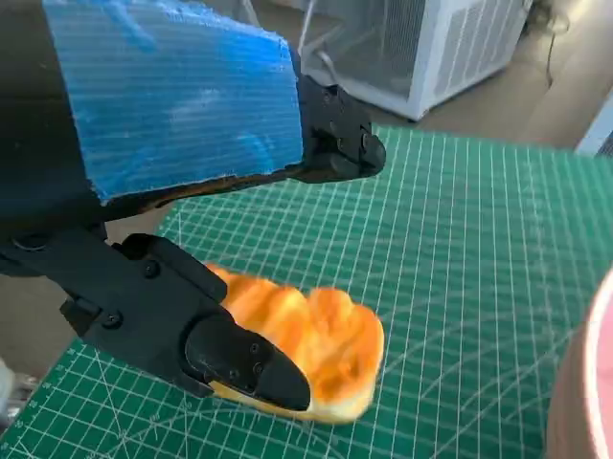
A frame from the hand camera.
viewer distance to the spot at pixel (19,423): 19 cm
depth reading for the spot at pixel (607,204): 27 cm
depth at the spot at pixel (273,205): 28 cm
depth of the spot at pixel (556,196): 27 cm
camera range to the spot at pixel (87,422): 19 cm
